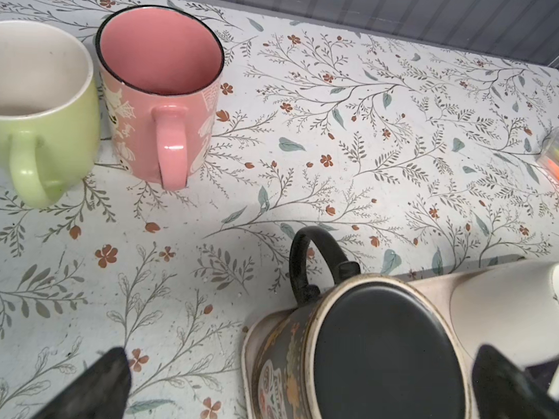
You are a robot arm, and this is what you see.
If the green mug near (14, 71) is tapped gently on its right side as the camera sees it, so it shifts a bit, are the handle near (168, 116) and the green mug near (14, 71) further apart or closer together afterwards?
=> Further apart.
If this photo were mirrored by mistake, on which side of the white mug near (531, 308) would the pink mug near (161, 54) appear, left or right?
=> Right.
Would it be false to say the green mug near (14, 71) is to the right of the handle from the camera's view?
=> Yes.
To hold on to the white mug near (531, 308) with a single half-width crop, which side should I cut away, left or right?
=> Left.
